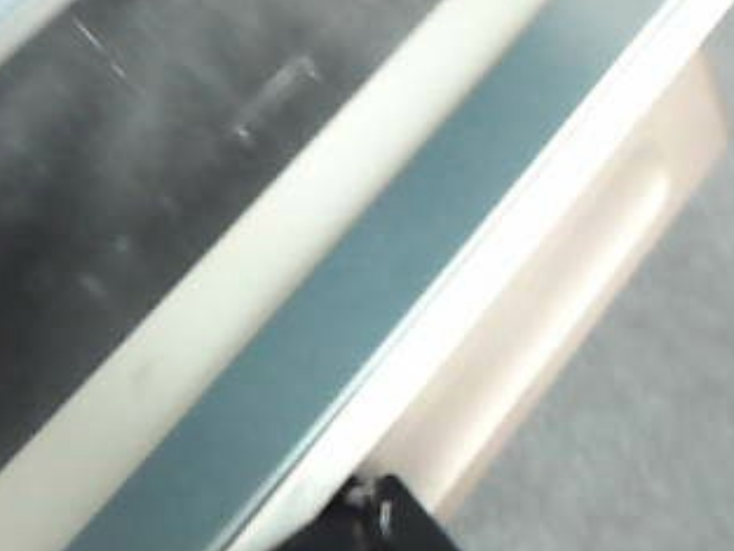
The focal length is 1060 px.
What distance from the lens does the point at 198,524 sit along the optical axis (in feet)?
0.34

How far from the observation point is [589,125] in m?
0.12

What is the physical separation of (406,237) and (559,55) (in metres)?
0.03

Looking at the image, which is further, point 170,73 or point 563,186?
point 170,73

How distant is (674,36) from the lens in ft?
0.40

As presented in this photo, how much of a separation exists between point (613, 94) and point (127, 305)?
16.8 cm

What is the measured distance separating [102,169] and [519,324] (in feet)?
0.52

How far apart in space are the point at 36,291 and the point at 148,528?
0.539 feet

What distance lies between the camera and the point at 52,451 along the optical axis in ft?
0.42

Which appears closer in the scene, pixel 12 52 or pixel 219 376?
pixel 219 376

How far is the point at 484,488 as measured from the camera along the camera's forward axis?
0.848ft

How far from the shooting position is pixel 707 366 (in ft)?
0.90

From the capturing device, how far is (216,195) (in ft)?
0.89

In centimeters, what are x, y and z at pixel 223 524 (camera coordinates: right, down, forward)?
(-1.4, 2.4, 10.3)

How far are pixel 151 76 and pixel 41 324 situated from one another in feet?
0.23

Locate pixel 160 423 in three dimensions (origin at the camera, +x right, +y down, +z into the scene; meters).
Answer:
(-0.024, 0.017, 0.122)

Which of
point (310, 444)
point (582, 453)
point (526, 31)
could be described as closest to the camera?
point (310, 444)

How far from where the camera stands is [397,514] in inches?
4.25

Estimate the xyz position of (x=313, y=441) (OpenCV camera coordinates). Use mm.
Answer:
(-5, 16, 105)

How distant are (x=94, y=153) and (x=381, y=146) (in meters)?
0.15

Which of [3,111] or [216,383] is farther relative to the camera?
[3,111]

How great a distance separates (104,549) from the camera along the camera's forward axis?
109mm

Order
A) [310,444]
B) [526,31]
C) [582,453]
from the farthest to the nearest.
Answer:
[582,453] → [526,31] → [310,444]
